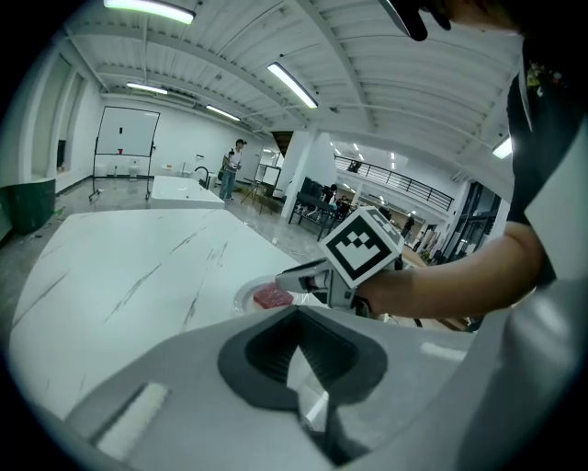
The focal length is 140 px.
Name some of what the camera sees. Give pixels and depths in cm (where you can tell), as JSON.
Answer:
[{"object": "marker cube", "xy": [363, 246], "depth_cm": 13.7}, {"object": "meat", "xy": [272, 296]}]

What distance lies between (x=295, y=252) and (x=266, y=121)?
477.6cm

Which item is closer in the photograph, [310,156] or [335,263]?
[335,263]

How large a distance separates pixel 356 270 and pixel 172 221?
0.58m

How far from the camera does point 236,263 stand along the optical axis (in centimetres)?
35.1

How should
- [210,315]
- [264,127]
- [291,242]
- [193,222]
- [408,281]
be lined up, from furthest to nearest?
[264,127]
[291,242]
[193,222]
[210,315]
[408,281]

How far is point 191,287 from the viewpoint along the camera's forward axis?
22.7 centimetres

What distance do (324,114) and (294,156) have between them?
152.6 centimetres

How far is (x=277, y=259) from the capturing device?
43.7 centimetres

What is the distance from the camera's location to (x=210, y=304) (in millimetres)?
217

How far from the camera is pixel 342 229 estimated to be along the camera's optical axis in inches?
5.87

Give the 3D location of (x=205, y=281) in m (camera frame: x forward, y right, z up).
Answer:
(0.258, -0.190, -0.097)

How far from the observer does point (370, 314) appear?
0.16 meters

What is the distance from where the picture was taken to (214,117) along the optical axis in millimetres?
3719

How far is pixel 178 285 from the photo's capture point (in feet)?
0.71

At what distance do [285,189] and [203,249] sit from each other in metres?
4.24

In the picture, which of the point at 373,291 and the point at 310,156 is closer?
the point at 373,291

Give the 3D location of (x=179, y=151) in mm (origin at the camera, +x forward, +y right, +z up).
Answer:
(3670, -4142, 3040)
